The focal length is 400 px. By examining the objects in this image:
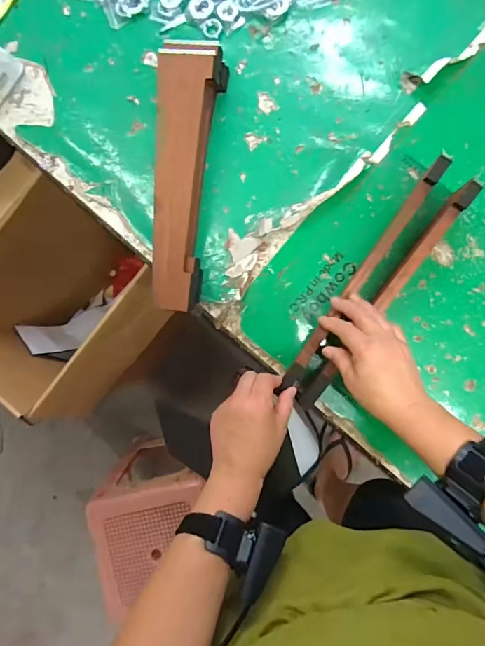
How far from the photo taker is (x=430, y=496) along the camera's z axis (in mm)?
355

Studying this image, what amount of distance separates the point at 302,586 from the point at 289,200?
47.2cm

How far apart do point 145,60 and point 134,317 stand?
0.419m

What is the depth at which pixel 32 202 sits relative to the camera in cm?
101.0

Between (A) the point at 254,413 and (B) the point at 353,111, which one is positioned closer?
(A) the point at 254,413

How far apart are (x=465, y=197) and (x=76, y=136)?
0.572m

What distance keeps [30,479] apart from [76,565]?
13.07 inches

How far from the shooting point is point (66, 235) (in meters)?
1.121

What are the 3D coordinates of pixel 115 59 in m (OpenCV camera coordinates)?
(-0.198, -0.409, 0.623)

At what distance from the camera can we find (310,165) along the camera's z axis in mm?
581

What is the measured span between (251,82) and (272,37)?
7.1 cm

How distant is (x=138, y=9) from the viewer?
0.616 meters

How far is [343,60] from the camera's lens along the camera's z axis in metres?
0.584

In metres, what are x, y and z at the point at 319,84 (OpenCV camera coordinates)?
(0.113, -0.348, 0.585)

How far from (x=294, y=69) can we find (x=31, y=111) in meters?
0.418

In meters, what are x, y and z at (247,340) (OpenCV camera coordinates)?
(0.008, 0.025, 0.589)

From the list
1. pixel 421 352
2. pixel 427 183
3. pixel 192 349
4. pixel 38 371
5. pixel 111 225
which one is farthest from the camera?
pixel 192 349

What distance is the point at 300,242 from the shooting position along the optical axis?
582 millimetres

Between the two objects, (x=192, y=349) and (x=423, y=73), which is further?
(x=192, y=349)

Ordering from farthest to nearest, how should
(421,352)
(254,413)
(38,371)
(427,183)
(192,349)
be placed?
(192,349), (38,371), (421,352), (427,183), (254,413)

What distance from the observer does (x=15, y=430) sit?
1.295m

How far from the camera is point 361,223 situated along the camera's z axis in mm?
576

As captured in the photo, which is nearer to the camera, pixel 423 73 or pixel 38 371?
pixel 423 73
